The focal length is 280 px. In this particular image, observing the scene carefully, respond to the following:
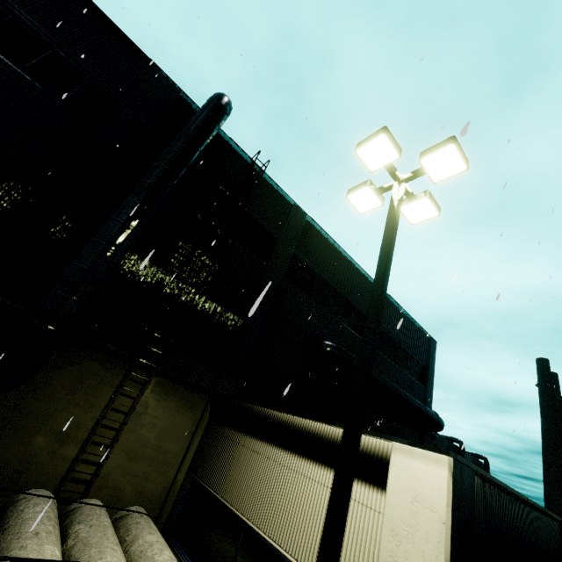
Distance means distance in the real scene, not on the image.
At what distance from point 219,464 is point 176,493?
215 centimetres

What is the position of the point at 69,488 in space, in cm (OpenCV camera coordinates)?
(-567, 558, 755)

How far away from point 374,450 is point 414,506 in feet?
3.71

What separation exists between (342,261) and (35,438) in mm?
15075

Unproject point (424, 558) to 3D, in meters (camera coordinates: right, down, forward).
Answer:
(1.99, 3.86, 3.90)

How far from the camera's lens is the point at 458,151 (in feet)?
16.9

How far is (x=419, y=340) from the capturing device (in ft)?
70.6

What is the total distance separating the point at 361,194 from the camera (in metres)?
6.67

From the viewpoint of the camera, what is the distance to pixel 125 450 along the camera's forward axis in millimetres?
8477

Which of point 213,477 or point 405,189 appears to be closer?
point 405,189

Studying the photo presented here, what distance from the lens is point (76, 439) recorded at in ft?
25.7

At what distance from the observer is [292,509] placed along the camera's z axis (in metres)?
5.91

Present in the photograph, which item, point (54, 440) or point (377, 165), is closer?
point (377, 165)

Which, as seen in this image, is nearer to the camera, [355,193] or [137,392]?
[355,193]

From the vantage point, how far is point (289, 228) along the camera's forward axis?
565 inches

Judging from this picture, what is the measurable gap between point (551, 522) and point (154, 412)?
12.0m

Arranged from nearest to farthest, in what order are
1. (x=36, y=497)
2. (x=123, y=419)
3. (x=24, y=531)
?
(x=24, y=531) < (x=36, y=497) < (x=123, y=419)

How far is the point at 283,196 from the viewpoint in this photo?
14.8 metres

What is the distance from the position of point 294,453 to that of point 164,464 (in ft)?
16.7

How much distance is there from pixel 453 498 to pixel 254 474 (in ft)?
15.6

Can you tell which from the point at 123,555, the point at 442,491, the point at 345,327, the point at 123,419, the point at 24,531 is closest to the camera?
the point at 442,491

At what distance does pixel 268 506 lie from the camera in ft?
20.9

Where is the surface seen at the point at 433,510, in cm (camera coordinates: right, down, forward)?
(223, 336, 411)
